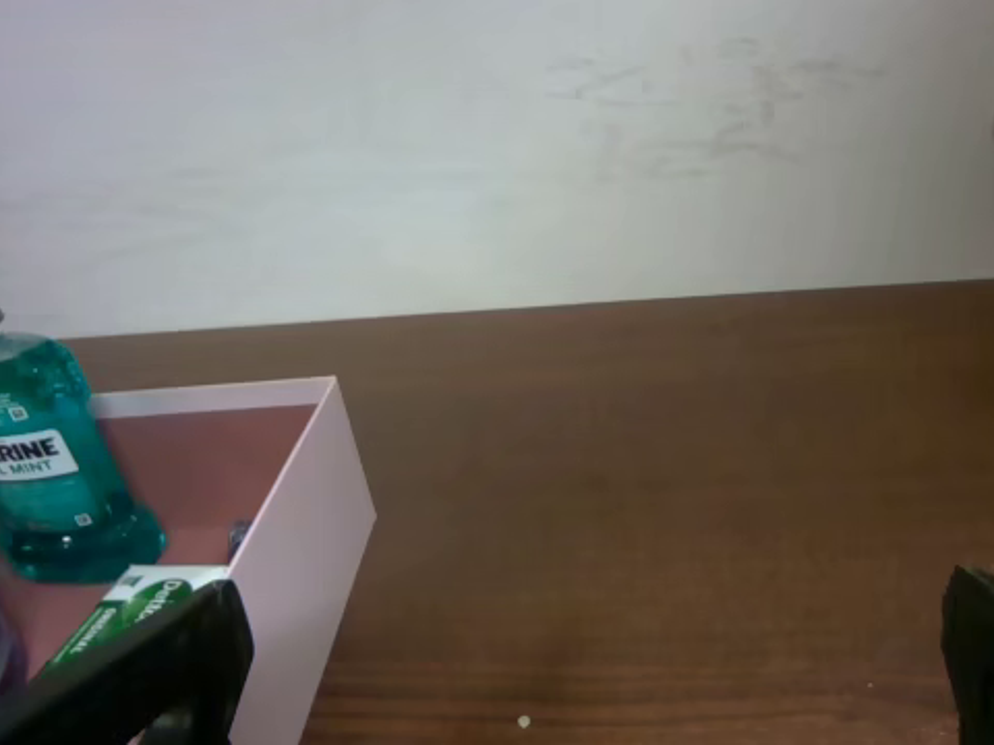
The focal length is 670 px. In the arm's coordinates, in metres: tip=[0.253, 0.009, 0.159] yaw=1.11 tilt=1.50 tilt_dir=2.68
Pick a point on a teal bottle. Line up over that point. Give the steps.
Teal bottle: pixel (3, 394)
Going straight down, the gripper lands: below the image
Offset right in the image ≈ -0.253 m
Offset up in the image ≈ 0.183 m
Image right, in the arm's axes = (cos(yaw), sin(yaw)) = (cos(1.11), sin(1.11)) = (0.445, 0.896)
Image up, in the arm's axes = (-sin(yaw), cos(yaw)) = (-0.896, 0.445)
Move = offset right × image right + offset up × image up = -0.253 × (0.445, 0.896) + 0.183 × (-0.896, 0.445) = (-0.277, -0.145) m
Goal = tip + move = (0.253, 0.009) + (-0.277, -0.145) = (-0.024, -0.136) m
Distance to move = √((-0.277)² + (-0.145)²) = 0.313 m
Already lined up (within 0.02 m)? 0.313 ≥ 0.02, so no
